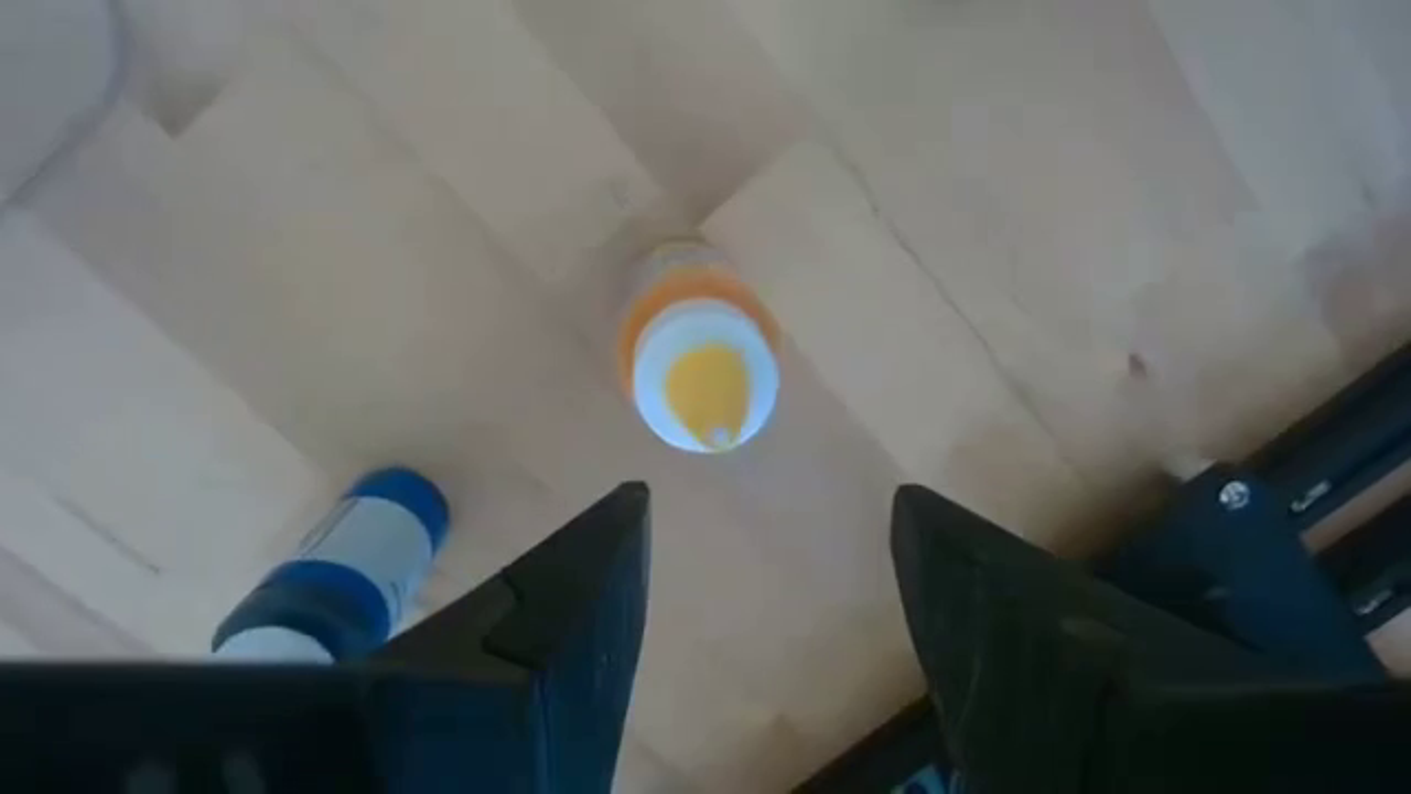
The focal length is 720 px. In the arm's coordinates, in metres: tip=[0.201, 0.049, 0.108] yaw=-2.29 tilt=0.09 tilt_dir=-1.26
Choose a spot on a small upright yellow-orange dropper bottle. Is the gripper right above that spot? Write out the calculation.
Small upright yellow-orange dropper bottle: at (699, 378)
Spot straight below the gripper: (722, 343)
Error right in the picture ≈ -0.011 m
Error up in the picture ≈ 0.016 m, ignoring height (the point only appears below the landing spot because of the viewpoint)
Picture right, in the arm's axes = (cos(yaw), sin(yaw)) = (cos(-2.29), sin(-2.29)) = (-0.659, -0.752)
Picture up, in the arm's axes = (-sin(yaw), cos(yaw)) = (0.752, -0.659)
Move = error right × picture right + error up × picture up = -0.011 × (-0.659, -0.752) + 0.016 × (0.752, -0.659) = (0.019, -0.002) m
Target = tip + move = (0.201, 0.049) + (0.019, -0.002) = (0.220, 0.047) m
Length of the move = √(0.019² + (-0.002)²) = 0.019 m
Lined up (within 0.02 m)? 0.019 < 0.02, so yes
